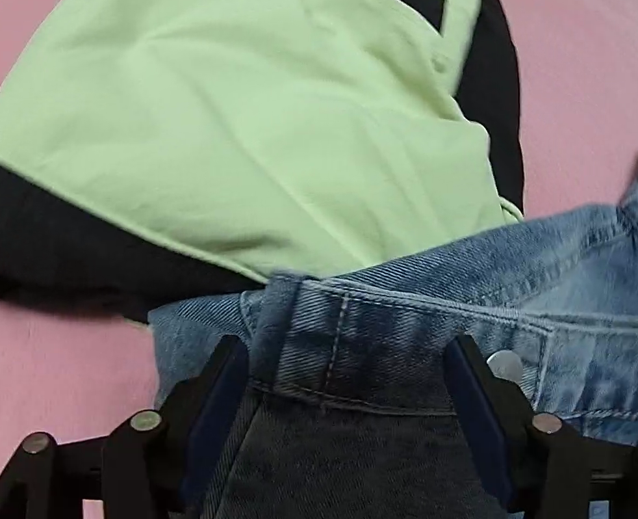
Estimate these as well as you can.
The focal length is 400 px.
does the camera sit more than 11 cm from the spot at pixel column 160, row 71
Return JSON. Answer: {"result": true}
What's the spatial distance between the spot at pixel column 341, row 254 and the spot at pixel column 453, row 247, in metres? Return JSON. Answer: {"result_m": 0.038}
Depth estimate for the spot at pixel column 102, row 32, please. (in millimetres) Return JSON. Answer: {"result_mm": 151}
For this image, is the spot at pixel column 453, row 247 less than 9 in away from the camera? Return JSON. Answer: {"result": true}
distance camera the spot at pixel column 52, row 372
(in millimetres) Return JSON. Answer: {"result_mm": 147}
